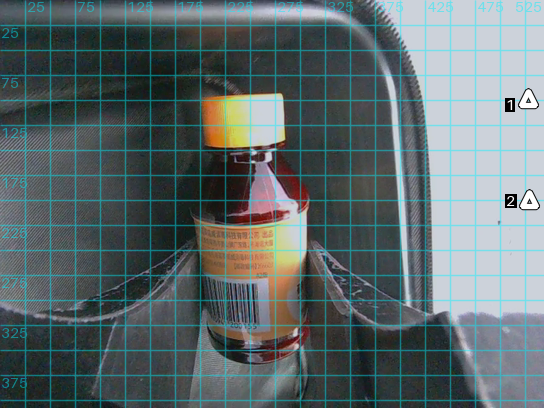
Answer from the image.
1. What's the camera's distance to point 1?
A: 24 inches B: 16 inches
B: 16 inches
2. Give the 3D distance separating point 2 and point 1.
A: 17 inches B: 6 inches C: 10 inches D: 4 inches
B: 6 inches
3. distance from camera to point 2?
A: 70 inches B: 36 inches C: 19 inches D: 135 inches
C: 19 inches
